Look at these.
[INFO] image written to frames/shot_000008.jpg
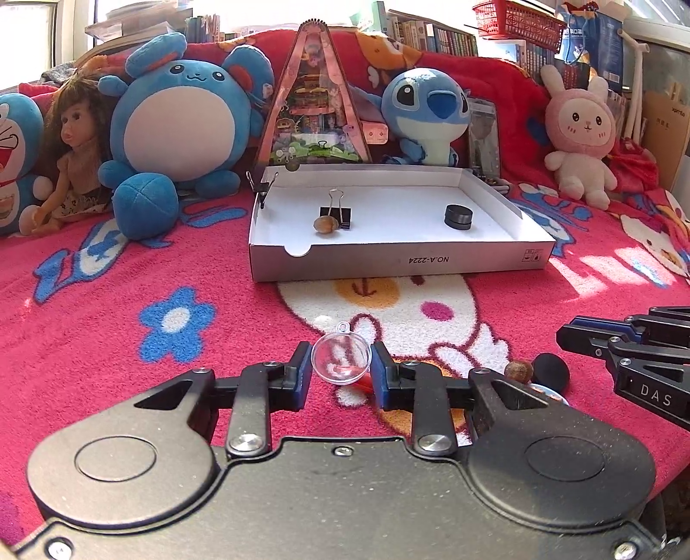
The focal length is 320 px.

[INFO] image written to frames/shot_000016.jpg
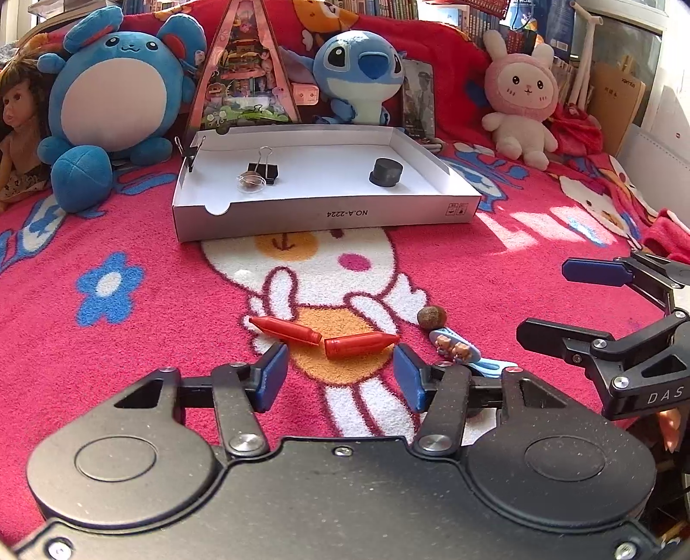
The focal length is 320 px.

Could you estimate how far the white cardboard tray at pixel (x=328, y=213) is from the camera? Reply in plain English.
About 272 millimetres from the camera.
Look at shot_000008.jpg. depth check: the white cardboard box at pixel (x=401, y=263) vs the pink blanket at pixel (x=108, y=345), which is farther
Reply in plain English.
It's the white cardboard box.
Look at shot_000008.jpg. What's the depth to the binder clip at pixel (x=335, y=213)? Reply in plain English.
Approximately 341 millimetres.
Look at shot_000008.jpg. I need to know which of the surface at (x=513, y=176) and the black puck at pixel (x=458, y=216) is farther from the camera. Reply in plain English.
The surface at (x=513, y=176), by depth.
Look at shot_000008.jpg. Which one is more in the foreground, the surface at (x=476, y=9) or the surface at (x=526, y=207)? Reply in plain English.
The nearer one is the surface at (x=526, y=207).
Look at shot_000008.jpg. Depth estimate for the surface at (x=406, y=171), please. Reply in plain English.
About 453 millimetres from the camera.
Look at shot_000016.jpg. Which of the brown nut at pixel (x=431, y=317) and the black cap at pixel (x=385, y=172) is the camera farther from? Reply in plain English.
The black cap is the farther one.
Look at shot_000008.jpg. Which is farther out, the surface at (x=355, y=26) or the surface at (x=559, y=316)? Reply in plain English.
It would be the surface at (x=355, y=26).
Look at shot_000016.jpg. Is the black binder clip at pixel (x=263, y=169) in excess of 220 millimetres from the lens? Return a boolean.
true
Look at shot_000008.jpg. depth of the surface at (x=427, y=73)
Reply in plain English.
Maybe 406 millimetres.
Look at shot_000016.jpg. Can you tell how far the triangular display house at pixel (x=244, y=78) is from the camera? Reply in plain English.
The triangular display house at pixel (x=244, y=78) sits about 378 millimetres away.
